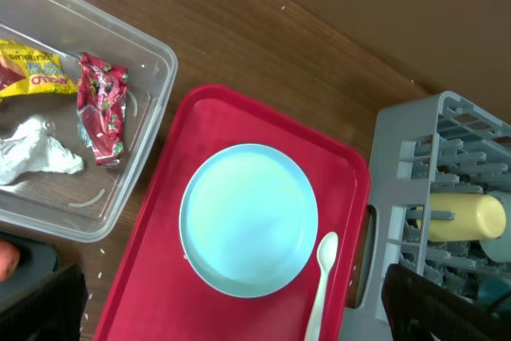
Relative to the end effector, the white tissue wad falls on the left.
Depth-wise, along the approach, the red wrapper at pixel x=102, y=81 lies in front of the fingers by 27 centimeters.
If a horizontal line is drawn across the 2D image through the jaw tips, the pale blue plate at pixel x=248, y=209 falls above it.
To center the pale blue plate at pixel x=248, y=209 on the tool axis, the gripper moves 1 centimeter to the right and 15 centimeters down.
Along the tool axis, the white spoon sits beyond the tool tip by 27 centimeters.
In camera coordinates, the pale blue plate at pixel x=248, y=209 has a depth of 39 centimeters.
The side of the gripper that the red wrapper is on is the left.
